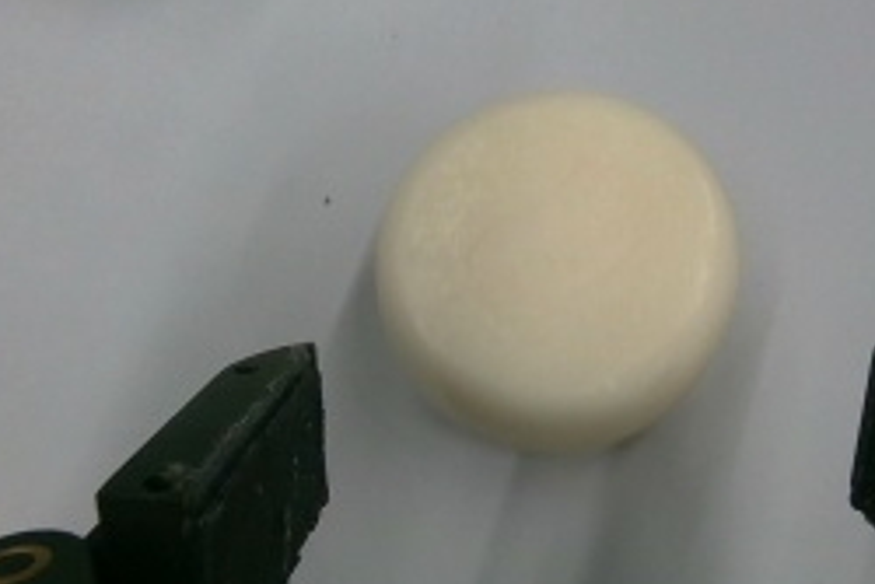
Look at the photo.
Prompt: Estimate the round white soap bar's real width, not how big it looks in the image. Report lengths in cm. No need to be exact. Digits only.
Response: 6

